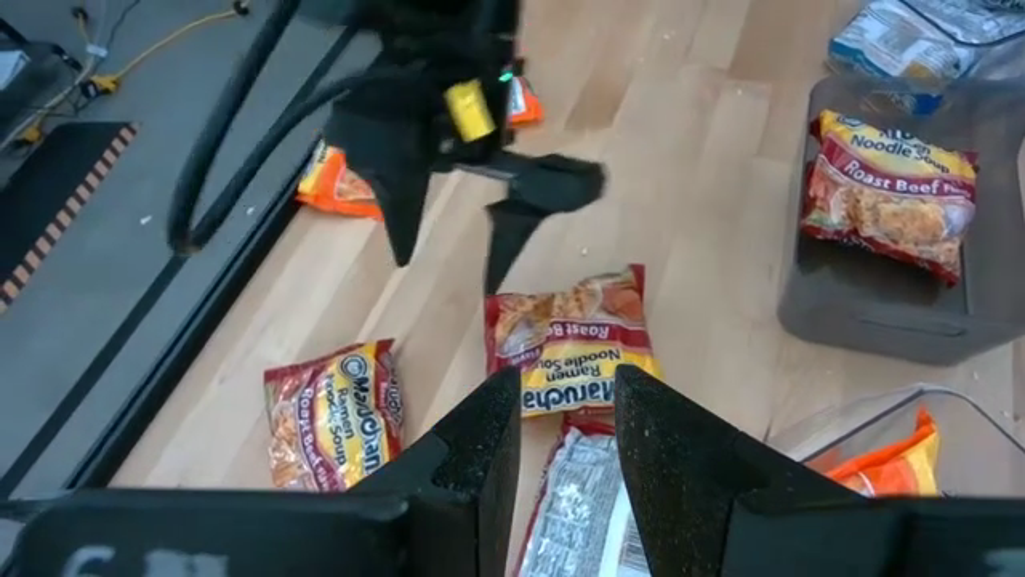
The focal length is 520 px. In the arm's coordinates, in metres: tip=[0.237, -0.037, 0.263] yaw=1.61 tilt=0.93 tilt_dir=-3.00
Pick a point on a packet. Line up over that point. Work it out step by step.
Packet: at (332, 393)
Going straight down, the gripper lands at: (590, 537)
Offset right in the picture ≈ -0.182 m
Offset up in the picture ≈ 0.102 m
Picture right, in the arm's axes = (cos(yaw), sin(yaw)) = (cos(1.61), sin(1.61)) = (-0.039, 0.999)
Picture up, in the arm's axes = (-sin(yaw), cos(yaw)) = (-0.999, -0.039)
Move = offset right × picture right + offset up × picture up = -0.182 × (-0.039, 0.999) + 0.102 × (-0.999, -0.039) = (-0.095, -0.186) m
Goal = tip + move = (0.237, -0.037) + (-0.095, -0.186) = (0.142, -0.223) m
Length of the move = √((-0.095)² + (-0.186)²) = 0.209 m
Lined up already (within 0.02 m)? 0.209 ≥ 0.02, so no
